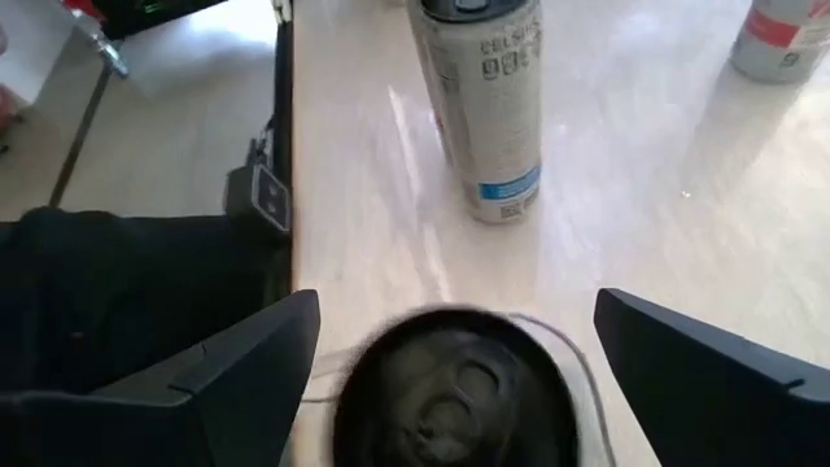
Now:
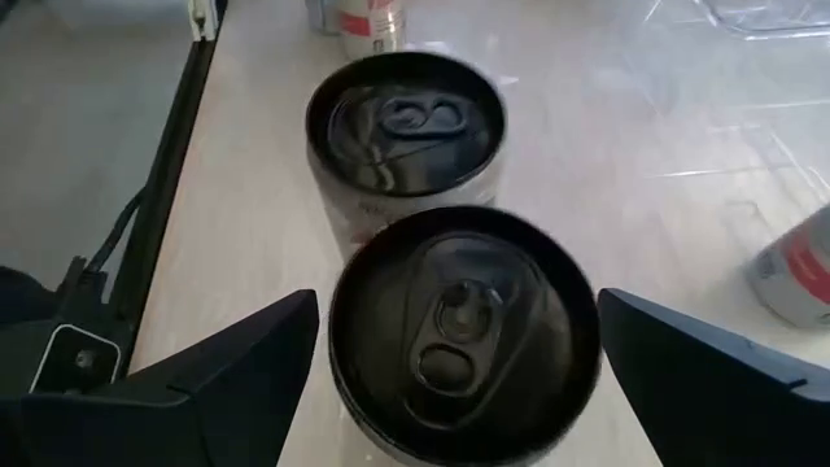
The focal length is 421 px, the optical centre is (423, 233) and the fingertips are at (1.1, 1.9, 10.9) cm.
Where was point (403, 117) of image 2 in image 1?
out of view
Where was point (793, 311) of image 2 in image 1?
[760, 70]
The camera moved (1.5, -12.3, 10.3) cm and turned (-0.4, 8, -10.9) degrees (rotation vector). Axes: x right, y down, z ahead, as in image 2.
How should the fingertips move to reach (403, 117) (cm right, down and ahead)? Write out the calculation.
Match in image 1: out of view, so can't triangulate
Depth by eye ≈ 11.8 cm
Right of the camera = (x - centre x) × depth / focal length = (403 - 423) × 11.8 / 421 = -0.6 cm
Down from the camera = (y - centre y) × depth / focal length = (117 - 233) × 11.8 / 421 = -3.3 cm
From the fingertips = (right, down, depth) - fingertips = (-0.6, -3.3, 11.8) - (1.1, 1.9, 10.9) = (-1.7, -5.2, 0.9) cm
If I closed now, would that point be between the fingertips? no
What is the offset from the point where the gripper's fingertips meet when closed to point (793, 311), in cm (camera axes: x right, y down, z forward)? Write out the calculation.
Match in image 1: (760, 70)
Lens distortion: small
Corrected for the turn = (760, 70) rotated by (0.4, -8, 10.9) degrees = (695, 138)
Shift in y = 138 - 311 = -173 px
Pixels from centre = 138 - 233 = -95 px
Depth = (focal length × move down - pixels from centre × move ahead) / shift = (421 × (-12.3) - (-95) × 10.3) / (-173) = (-5178.3 - (-978.5)) / (-173) = -4199.8 / (-173) = 24.3 cm
Right of the camera ≈ 21.6 cm
Down from the camera ≈ 4.6 cm
From the fingertips = (right, down, depth) - fingertips = (21.6, 4.6, 24.3) - (1.1, 1.9, 10.9) = (20.5, 2.7, 13.4) cm
If I closed now, would that point be between the fingertips? no
